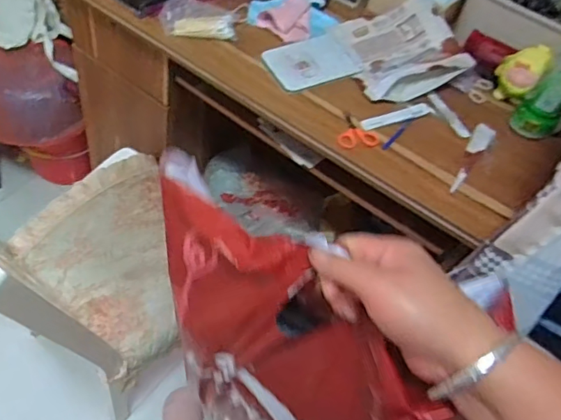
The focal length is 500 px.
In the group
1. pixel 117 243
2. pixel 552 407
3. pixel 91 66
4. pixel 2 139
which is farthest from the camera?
pixel 2 139

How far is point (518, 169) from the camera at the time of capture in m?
0.87

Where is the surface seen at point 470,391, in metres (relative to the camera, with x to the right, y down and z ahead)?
(0.113, 0.112, 0.320)

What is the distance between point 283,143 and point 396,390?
0.63 metres

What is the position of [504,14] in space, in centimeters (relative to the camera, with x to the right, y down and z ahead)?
(35.2, -31.2, 95.1)

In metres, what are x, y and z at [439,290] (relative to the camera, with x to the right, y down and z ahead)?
(0.096, 0.052, 0.330)

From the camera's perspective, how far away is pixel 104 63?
1099mm

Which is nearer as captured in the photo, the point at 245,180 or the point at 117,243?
the point at 117,243

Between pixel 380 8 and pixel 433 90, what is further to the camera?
pixel 380 8

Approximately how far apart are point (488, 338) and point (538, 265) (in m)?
0.46

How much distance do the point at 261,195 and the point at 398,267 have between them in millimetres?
940

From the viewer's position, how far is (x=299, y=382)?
451 mm

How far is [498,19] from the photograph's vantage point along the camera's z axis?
957mm

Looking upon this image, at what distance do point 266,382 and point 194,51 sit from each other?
649mm

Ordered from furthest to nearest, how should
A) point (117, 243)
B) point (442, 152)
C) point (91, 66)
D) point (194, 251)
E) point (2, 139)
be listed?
point (2, 139)
point (91, 66)
point (117, 243)
point (442, 152)
point (194, 251)

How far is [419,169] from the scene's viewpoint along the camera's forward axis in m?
0.82

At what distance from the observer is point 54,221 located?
1.00m

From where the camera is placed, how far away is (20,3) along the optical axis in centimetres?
127.1

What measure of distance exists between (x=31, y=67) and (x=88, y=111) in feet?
0.62

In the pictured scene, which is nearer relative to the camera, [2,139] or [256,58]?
[256,58]

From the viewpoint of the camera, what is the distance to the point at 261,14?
3.171ft

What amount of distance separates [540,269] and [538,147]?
0.882ft

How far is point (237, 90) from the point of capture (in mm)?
890
